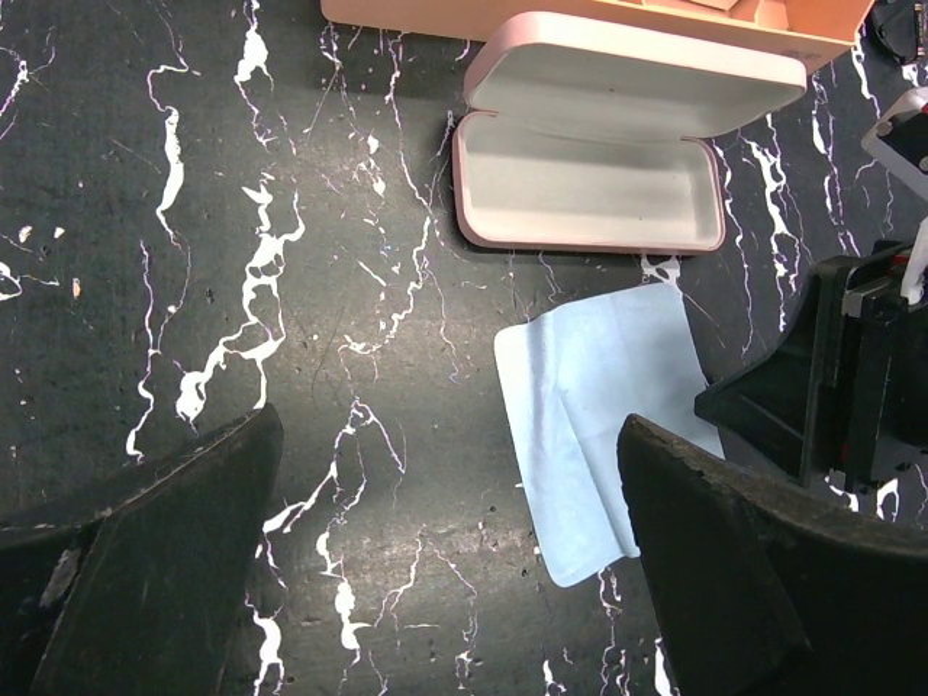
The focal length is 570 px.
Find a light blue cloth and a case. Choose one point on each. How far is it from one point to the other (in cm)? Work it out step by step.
Light blue cloth: pixel (603, 358), depth ≈ 30.8 cm
Case: pixel (582, 155), depth ≈ 31.7 cm
Gap in the image plane ≈ 11.4 cm
Depth gap = 31.7 − 30.8 = 0.9 cm
Total distance = √(gap in the image plane² + depth gap²) = √(11.4² + 0.9²) = 11.4 cm
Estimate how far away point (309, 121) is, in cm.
27.3
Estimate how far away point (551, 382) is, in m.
0.296
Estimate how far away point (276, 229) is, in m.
0.261
